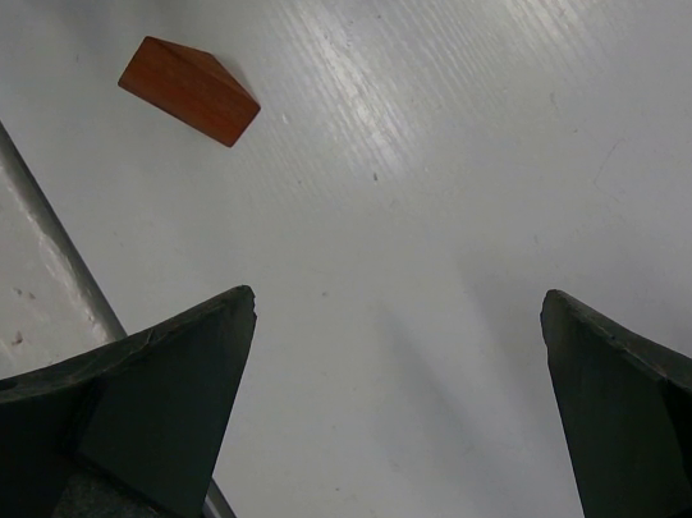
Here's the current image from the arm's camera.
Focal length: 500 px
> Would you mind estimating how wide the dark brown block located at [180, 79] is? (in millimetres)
I'd say 37 millimetres.
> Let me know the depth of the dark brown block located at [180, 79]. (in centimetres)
Close to 24 centimetres.
